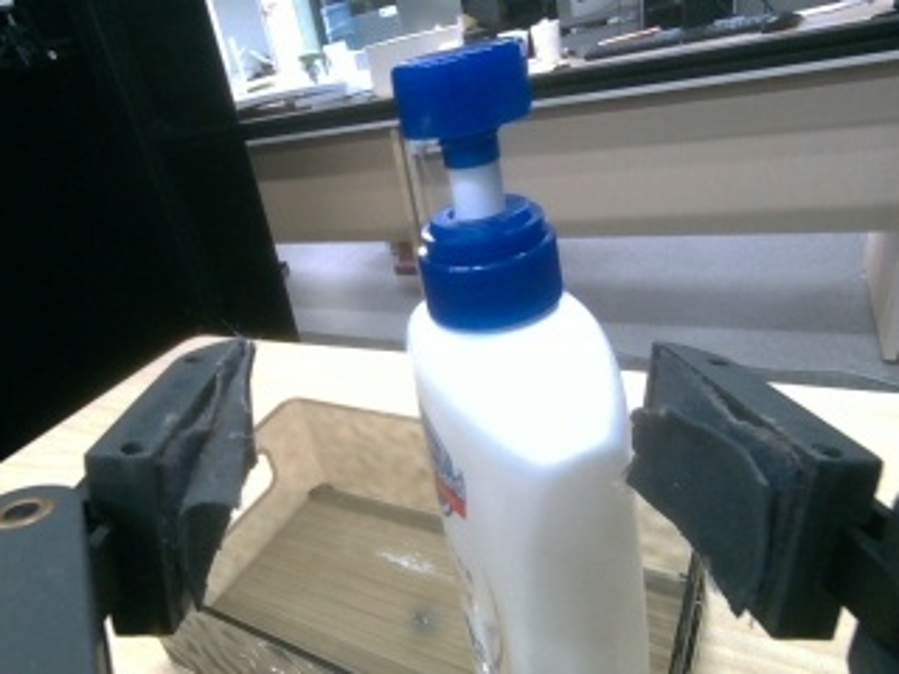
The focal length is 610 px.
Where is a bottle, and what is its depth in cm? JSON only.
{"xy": [526, 464], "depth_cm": 13.5}
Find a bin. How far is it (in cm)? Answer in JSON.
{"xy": [321, 433], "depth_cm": 41.7}
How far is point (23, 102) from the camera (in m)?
1.291
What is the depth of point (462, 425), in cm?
15.0
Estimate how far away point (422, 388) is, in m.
0.167
